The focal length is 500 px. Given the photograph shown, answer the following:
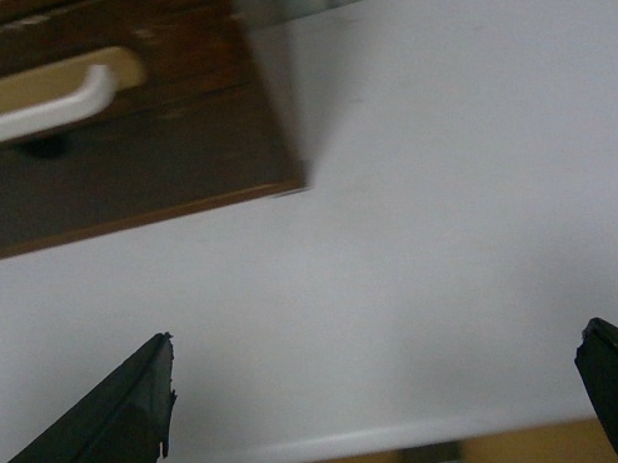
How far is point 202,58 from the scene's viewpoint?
0.991ft

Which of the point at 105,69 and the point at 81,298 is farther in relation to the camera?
the point at 81,298

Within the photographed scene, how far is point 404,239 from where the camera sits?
356 mm

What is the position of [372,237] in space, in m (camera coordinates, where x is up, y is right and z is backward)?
(-0.004, 0.046, -0.365)

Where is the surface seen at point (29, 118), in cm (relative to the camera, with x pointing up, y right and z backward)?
(6.9, -17.0, -30.1)

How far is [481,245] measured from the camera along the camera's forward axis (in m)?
0.338

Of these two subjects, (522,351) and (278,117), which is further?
(278,117)

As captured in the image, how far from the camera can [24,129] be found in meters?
0.307

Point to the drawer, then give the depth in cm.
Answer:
(76, 38), 28.5 cm

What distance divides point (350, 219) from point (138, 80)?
176mm

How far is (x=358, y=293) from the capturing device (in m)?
0.341

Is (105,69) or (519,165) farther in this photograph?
(519,165)

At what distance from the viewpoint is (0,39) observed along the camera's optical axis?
28.2 centimetres

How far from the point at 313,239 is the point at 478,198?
0.125 metres

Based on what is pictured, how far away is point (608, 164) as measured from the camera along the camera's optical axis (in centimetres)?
35.1

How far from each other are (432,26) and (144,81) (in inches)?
12.02

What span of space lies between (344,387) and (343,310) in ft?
0.171

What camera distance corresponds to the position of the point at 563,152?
0.366 m
